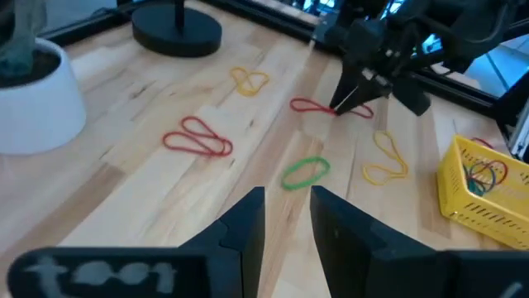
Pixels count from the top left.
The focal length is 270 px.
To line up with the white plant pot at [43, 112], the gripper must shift left.
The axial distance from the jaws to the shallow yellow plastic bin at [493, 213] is 157 mm.
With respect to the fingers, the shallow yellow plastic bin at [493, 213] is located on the right.
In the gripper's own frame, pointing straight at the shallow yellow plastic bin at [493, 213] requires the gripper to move down.
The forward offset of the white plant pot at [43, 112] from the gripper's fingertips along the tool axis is 145 mm.
